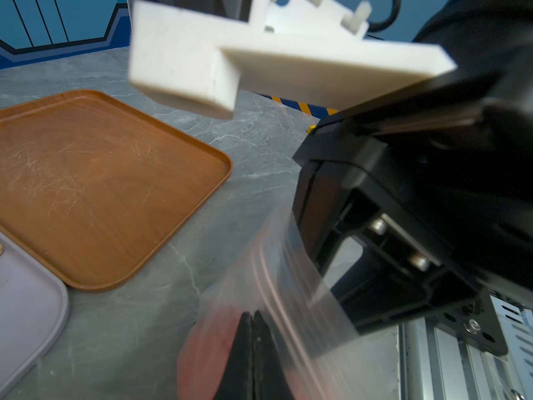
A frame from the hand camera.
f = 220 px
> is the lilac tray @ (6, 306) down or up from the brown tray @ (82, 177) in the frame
Down
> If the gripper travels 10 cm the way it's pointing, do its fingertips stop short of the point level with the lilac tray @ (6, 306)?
No
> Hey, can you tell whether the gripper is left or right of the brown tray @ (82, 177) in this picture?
Right
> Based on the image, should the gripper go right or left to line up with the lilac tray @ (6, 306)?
Left
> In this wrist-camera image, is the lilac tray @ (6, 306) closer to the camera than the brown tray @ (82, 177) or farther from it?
Closer
